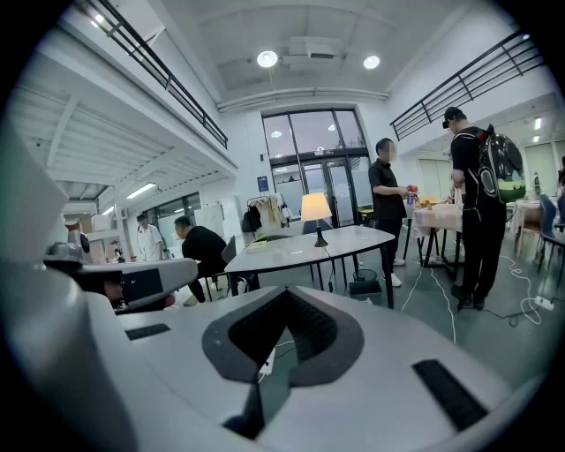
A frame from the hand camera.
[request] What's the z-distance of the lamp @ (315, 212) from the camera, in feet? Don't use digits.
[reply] Three feet.
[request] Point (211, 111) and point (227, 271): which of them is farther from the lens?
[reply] Point (211, 111).
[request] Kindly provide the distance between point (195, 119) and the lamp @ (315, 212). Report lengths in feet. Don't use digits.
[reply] Nine feet.
